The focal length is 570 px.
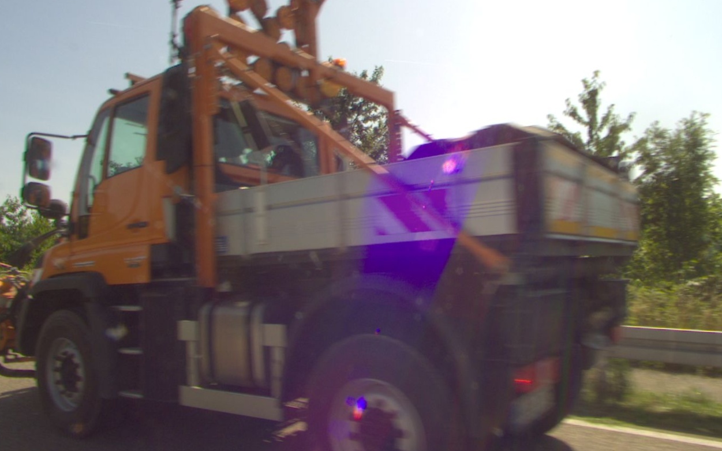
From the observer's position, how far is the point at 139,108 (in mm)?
5007

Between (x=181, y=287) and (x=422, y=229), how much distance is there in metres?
2.17

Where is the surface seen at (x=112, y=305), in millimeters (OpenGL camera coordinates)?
(-1913, -605, -4515)

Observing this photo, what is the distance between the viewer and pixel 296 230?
3.35 m

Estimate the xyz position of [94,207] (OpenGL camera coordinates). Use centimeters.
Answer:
(-215, 13, -477)

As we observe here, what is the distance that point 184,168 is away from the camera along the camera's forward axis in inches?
166

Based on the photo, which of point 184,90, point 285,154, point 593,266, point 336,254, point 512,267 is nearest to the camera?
point 512,267

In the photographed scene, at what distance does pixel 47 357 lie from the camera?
500 centimetres

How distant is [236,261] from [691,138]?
1167 cm

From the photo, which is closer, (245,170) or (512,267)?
(512,267)

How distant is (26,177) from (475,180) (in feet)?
12.7

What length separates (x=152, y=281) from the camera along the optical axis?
4258 mm

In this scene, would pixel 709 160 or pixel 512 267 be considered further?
pixel 709 160

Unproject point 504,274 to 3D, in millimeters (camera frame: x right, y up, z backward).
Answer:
(642, -211, -2484)

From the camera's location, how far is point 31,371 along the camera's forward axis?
7473 millimetres

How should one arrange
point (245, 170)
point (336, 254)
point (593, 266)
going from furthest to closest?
point (245, 170)
point (593, 266)
point (336, 254)

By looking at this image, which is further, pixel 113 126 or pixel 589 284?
pixel 113 126

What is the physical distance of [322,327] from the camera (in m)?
3.46

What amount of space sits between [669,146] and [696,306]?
4061mm

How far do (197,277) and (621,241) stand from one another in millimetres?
2911

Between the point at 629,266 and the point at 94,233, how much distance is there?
4241mm

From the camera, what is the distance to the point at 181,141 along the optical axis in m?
4.16

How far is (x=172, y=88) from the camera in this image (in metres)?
4.27
